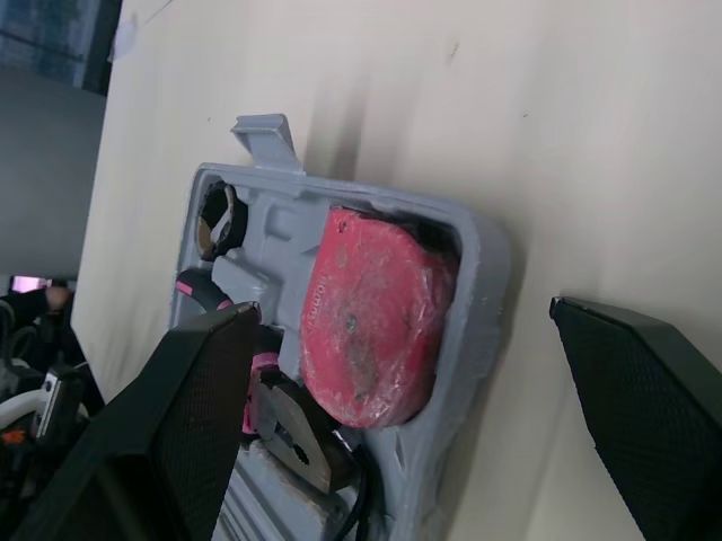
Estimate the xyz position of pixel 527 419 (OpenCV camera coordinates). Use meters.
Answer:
(0.041, 0.035, 0.104)

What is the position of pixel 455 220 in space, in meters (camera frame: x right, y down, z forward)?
(0.022, -0.012, 0.101)

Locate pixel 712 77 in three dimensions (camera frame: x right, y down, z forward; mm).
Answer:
(69, -37, 84)

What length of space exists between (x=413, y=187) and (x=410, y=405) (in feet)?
0.214

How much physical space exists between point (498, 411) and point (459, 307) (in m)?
0.032

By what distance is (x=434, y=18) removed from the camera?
0.134 m

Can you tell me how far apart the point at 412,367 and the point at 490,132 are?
64 mm

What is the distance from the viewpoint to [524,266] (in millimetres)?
107

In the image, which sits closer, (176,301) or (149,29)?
(176,301)

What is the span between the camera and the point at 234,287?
0.200 m

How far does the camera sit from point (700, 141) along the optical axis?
0.278 ft

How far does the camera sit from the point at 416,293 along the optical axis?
10.7 centimetres

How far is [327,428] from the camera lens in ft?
0.469

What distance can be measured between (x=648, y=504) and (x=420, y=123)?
0.109m

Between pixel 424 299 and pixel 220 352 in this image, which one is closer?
pixel 220 352

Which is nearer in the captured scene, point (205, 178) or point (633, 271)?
point (633, 271)

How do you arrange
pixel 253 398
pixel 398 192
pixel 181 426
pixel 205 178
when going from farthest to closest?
pixel 205 178 > pixel 253 398 > pixel 398 192 > pixel 181 426

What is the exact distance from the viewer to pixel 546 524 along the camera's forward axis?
0.322 ft

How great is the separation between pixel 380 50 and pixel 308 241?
0.072 m

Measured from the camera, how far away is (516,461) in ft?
0.346

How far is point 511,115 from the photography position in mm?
110

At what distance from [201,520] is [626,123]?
0.358 feet

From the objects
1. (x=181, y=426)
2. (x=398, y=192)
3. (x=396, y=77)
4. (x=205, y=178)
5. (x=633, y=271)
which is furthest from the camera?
(x=205, y=178)
